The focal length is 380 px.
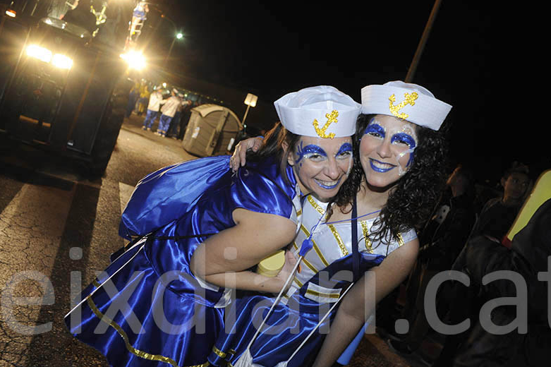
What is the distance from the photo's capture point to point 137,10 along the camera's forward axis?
12773 mm

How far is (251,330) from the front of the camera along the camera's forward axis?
2.05 m

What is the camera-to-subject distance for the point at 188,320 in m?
1.85

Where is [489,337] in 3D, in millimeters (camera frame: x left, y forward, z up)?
(-1211, 2135, -870)

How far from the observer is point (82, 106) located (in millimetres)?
6497

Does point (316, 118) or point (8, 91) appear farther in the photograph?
point (8, 91)

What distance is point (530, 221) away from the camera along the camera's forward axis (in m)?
2.00

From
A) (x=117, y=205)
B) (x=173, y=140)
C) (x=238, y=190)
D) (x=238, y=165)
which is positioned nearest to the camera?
(x=238, y=190)

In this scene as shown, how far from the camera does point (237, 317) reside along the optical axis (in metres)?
2.03

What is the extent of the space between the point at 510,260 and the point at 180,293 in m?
1.72

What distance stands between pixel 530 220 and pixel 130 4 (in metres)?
6.85

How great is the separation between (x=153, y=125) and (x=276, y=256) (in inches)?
835

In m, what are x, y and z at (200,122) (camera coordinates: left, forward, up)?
(3.19, 16.43, 2.62)

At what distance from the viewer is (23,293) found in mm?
3094

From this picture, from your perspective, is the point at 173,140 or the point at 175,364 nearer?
the point at 175,364

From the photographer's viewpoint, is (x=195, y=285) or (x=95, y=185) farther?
(x=95, y=185)

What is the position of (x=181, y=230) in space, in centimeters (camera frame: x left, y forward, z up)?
(46, 192, -23)

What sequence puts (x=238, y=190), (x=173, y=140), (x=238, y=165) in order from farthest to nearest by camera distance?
(x=173, y=140) > (x=238, y=165) > (x=238, y=190)

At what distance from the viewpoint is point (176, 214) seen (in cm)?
201

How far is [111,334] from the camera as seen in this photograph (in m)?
1.86

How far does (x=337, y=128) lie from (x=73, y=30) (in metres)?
6.05

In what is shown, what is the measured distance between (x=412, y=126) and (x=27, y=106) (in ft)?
21.4

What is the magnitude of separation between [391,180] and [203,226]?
39.6 inches
